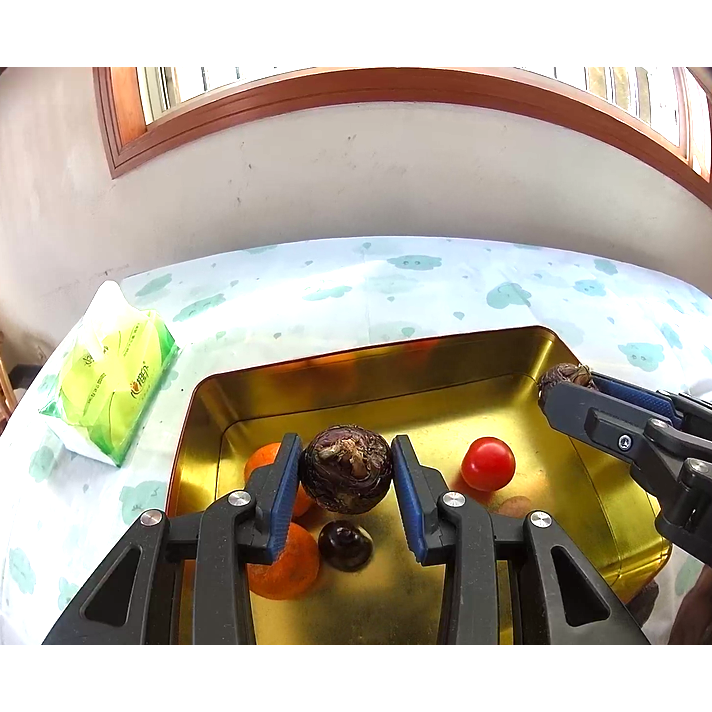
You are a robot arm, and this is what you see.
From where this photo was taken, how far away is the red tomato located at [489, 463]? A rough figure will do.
Approximately 14 cm.
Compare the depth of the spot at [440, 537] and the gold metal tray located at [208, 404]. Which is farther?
The gold metal tray located at [208, 404].
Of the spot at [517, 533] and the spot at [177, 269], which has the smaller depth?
The spot at [517, 533].
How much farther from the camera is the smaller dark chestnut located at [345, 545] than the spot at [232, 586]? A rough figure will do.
Approximately 7 cm.
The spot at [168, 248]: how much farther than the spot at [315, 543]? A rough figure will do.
Approximately 46 cm.
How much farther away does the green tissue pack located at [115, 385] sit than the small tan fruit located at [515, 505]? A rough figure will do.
Approximately 5 cm.
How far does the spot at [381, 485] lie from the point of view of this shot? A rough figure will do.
Approximately 10 cm.
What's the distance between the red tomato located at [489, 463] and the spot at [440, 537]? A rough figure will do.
Approximately 9 cm.
